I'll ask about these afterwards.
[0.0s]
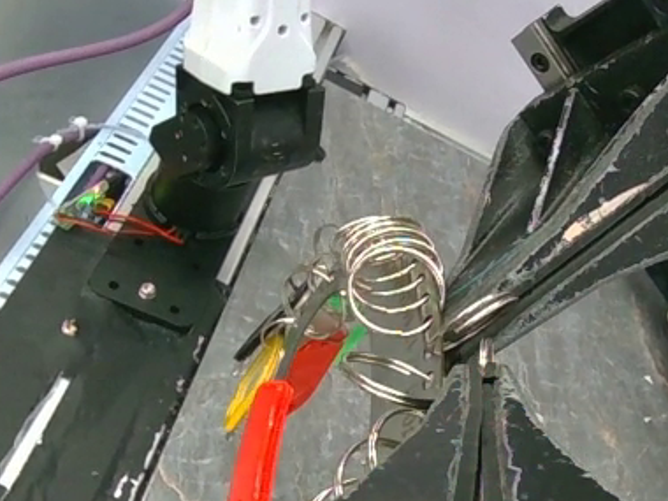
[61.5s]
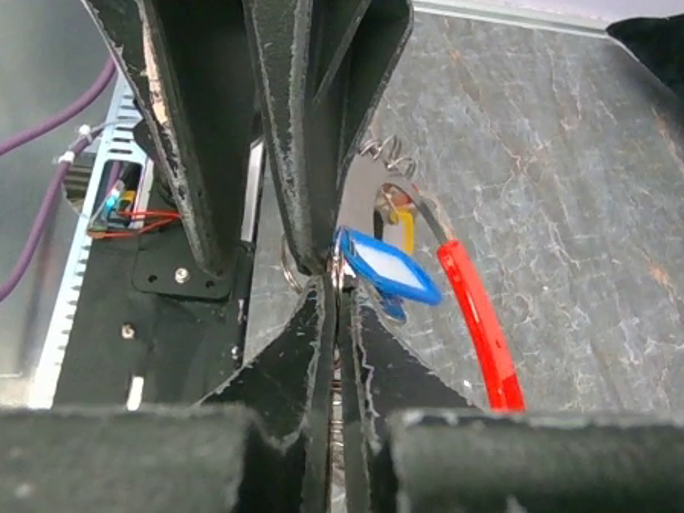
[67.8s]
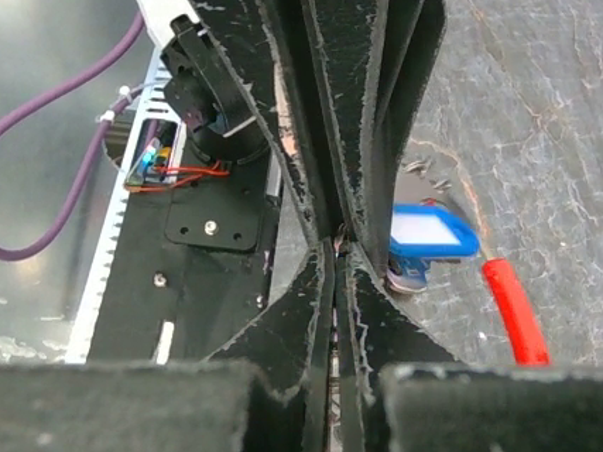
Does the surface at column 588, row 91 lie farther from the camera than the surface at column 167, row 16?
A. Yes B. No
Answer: A
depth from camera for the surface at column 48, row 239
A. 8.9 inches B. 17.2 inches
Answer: B
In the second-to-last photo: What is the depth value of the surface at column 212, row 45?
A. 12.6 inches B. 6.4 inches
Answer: B
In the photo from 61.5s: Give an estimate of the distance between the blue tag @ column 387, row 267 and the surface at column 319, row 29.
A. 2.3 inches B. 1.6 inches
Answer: A
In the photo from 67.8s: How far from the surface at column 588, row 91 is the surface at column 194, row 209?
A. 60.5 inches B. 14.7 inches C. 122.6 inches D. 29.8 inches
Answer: B
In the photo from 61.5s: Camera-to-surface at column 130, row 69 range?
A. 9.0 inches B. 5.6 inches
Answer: B
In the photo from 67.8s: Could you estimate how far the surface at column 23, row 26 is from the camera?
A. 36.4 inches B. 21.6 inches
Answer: B
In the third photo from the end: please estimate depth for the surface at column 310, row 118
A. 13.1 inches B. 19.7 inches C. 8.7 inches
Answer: B
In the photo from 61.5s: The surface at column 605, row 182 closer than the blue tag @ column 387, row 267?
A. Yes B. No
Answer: B
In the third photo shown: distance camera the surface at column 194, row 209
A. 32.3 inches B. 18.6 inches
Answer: B
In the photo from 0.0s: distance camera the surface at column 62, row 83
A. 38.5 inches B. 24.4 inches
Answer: B
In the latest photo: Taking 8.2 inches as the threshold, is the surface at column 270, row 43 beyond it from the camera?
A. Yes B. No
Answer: B
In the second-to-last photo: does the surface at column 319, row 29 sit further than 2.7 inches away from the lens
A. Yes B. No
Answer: A
